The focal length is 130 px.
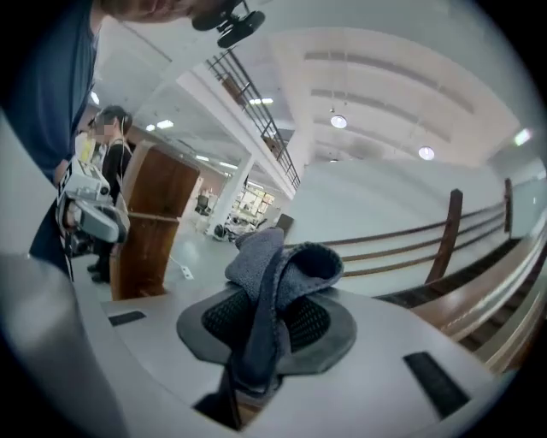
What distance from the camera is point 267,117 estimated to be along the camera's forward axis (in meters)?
3.144

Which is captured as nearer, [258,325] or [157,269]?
[258,325]

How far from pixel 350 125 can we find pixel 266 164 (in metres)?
3.222

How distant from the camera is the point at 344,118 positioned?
9.285 ft

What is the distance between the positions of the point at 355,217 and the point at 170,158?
154.4 centimetres

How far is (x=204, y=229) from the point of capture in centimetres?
315.2

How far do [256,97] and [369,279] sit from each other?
13.739ft

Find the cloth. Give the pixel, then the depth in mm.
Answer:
(279,269), 85 mm

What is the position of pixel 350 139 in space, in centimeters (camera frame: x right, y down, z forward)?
(283.4, -284.9, 388.7)

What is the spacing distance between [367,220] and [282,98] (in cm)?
421.4

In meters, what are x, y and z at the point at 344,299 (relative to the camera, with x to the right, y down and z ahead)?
(0.042, 0.049, 0.063)

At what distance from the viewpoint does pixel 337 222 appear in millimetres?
1347

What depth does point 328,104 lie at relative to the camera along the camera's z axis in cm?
310.2

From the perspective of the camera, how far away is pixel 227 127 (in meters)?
2.051

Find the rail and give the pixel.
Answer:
(491,299)

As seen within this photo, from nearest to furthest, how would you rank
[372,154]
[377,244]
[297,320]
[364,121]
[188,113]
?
[297,320]
[377,244]
[188,113]
[364,121]
[372,154]

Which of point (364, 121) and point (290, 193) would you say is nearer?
point (364, 121)

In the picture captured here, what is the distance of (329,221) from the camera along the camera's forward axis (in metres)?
1.381

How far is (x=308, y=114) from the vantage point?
3819 mm
